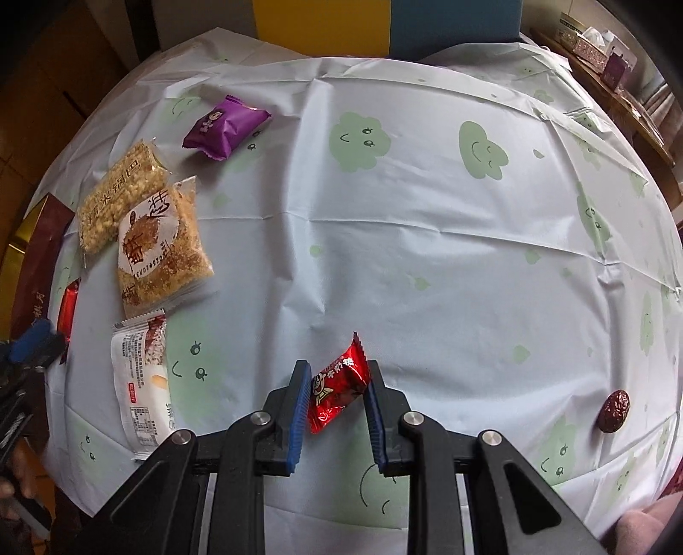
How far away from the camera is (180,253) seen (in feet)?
0.423

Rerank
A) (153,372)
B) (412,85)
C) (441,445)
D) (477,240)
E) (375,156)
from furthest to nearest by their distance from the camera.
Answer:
1. (412,85)
2. (375,156)
3. (477,240)
4. (153,372)
5. (441,445)

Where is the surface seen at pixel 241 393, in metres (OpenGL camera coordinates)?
(-0.049, -0.050, -0.124)

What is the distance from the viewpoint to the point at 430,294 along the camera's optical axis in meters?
0.133

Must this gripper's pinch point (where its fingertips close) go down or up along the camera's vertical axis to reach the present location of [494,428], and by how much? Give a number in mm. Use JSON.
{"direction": "down", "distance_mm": 34}

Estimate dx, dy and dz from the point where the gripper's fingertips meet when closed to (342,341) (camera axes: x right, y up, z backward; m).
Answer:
(0.002, 0.015, 0.001)

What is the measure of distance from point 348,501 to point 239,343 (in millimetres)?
102

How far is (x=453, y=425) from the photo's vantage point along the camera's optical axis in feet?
0.367

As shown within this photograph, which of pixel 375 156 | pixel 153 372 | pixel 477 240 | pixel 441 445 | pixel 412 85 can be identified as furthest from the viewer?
pixel 412 85

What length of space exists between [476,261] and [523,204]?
7.0 centimetres

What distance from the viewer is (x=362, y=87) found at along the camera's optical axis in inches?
7.12

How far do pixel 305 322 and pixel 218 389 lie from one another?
2.38 inches

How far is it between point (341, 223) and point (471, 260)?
3.10 inches

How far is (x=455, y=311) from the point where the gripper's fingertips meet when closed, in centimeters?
6.9

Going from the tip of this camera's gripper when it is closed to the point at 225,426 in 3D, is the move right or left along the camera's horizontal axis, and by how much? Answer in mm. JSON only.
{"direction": "left", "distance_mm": 60}

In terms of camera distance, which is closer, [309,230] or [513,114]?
[309,230]

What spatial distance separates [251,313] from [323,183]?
3.56 inches

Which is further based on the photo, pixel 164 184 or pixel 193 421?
pixel 164 184

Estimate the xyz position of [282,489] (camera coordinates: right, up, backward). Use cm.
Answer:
(-2.8, -9.9, -10.7)

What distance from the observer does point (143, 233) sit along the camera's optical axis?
129mm

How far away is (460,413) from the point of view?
4.46 inches

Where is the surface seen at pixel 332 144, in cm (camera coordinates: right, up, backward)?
(-0.2, 10.8, -16.4)

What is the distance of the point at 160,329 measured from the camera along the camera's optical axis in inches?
5.09

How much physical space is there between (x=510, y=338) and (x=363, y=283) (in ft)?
0.295

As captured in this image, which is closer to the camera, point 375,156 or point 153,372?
point 153,372

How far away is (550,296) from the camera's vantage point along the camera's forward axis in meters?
0.126

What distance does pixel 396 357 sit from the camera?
12.5 cm
